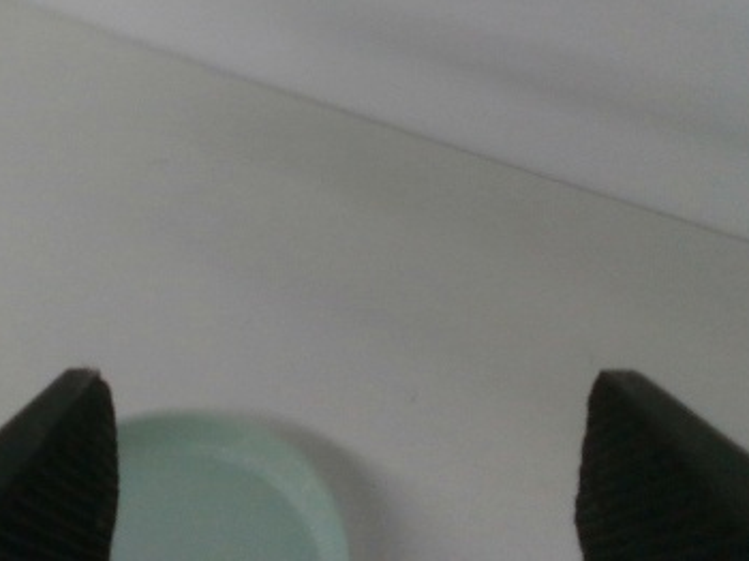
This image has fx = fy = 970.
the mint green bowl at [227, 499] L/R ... Left
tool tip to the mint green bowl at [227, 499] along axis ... 31.1 cm
